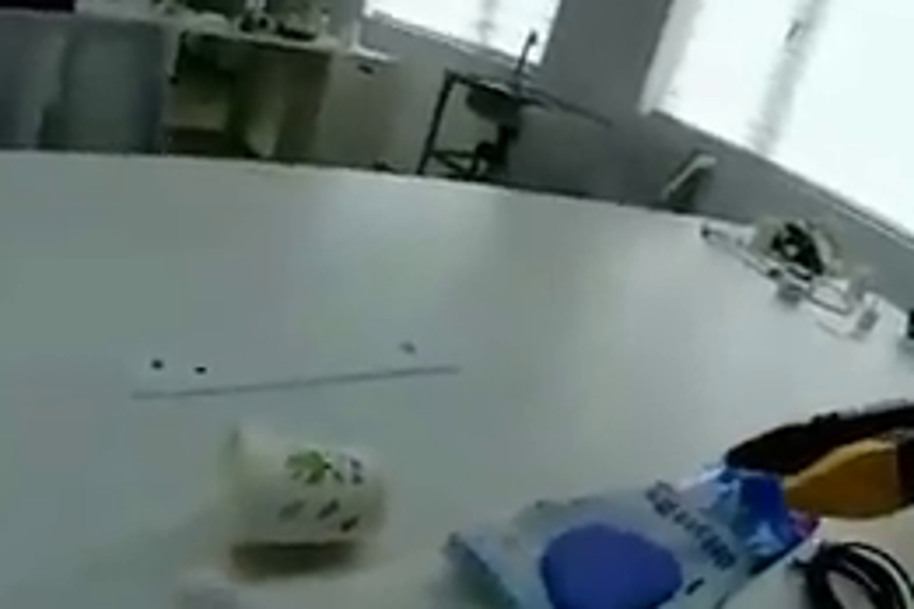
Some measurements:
Prompt: With the smaller blue packet as the reference, is the small white cup to its left or right in the image?
[A] right
[B] left
Response: [B]

Prompt: What is the depth of the small white cup relative to the smaller blue packet, as seen from the camera: closer or farther?
[A] closer
[B] farther
Response: [A]

Prompt: Does the width of the small white cup exceed 0.12 m?
[A] No
[B] Yes
Response: [A]

